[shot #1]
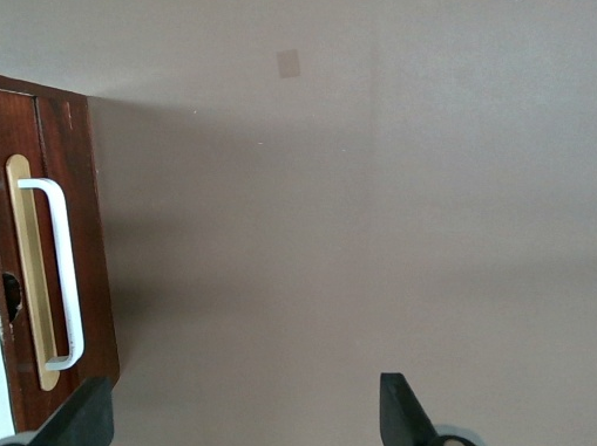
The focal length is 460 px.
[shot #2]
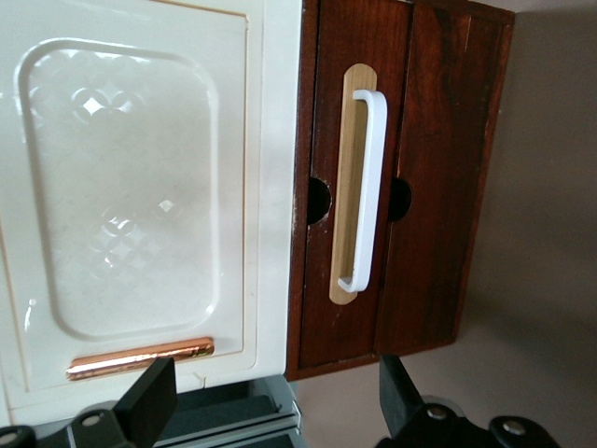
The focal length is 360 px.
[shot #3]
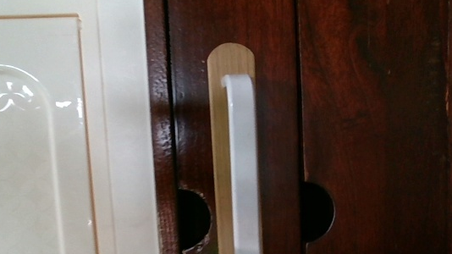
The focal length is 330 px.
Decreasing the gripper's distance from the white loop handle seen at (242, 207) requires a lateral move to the right.
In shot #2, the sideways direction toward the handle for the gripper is right.
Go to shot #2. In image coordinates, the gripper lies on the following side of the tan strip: left.
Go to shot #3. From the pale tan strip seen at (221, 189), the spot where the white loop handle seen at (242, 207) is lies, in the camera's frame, 11 mm to the right, 6 mm down and 27 mm back.
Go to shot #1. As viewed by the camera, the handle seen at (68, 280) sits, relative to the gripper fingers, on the left.
